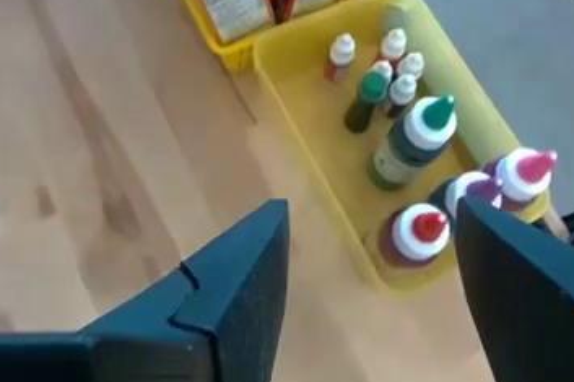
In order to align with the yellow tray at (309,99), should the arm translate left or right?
It's left for the yellow tray at (309,99).
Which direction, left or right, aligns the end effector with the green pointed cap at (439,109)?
Right, as far as I can tell.
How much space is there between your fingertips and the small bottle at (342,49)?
Roughly 11 inches.
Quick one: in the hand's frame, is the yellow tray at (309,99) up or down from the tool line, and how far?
The gripper should go 2 inches down.
